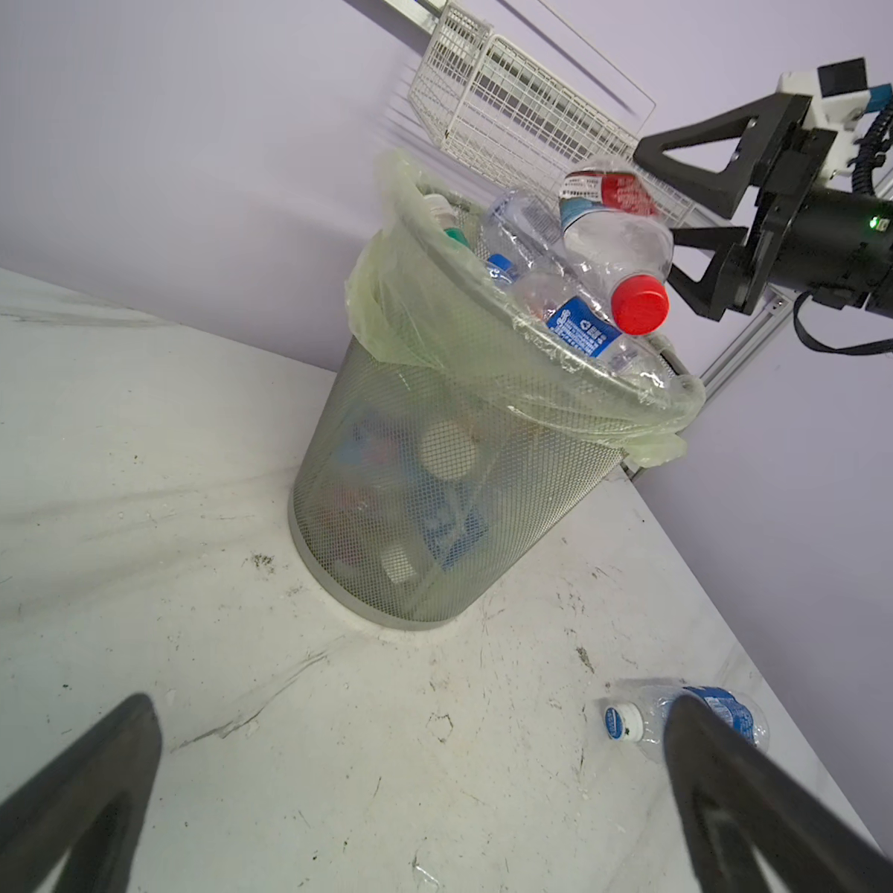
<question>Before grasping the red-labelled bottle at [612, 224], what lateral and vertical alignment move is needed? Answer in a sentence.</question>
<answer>5.1 inches right and 2.2 inches up should do it.</answer>
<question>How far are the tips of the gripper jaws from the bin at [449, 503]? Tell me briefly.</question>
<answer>Something like 10.6 inches.</answer>
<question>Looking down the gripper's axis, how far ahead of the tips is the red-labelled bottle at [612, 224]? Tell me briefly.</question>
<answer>11.8 inches forward.</answer>
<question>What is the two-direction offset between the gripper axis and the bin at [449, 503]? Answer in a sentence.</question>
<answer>Aligning the claw with the bin at [449, 503] in the gripper frame takes 0.9 inches right and 4.5 inches down.</answer>
